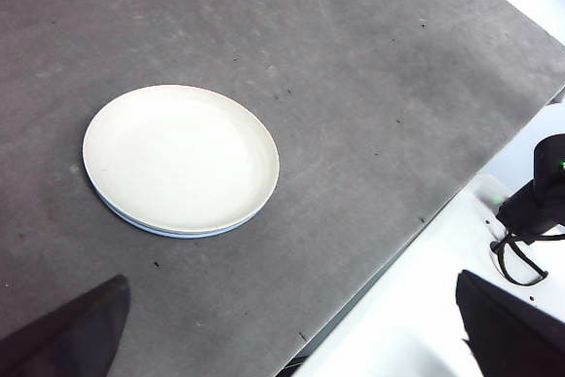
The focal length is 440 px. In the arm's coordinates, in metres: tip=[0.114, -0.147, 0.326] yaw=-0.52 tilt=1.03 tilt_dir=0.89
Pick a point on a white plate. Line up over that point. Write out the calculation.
White plate: at (179, 158)
Where the gripper would land: below the image
Gap right in the image ≈ -0.061 m
Gap up in the image ≈ 0.272 m
Image right, in the arm's axes = (cos(yaw), sin(yaw)) = (cos(-0.52), sin(-0.52)) = (0.868, -0.497)
Image up, in the arm's axes = (-sin(yaw), cos(yaw)) = (0.497, 0.868)
Move = gap right * image right + gap up * image up = -0.061 * (0.868, -0.497) + 0.272 * (0.497, 0.868) = (0.082, 0.266) m
Target = tip + move = (0.114, -0.147) + (0.082, 0.266) = (0.196, 0.119) m
Length of the move = sqrt(0.082^2 + 0.266^2) = 0.278 m
Lined up already (within 0.02 m)? 0.278 >= 0.02, so no
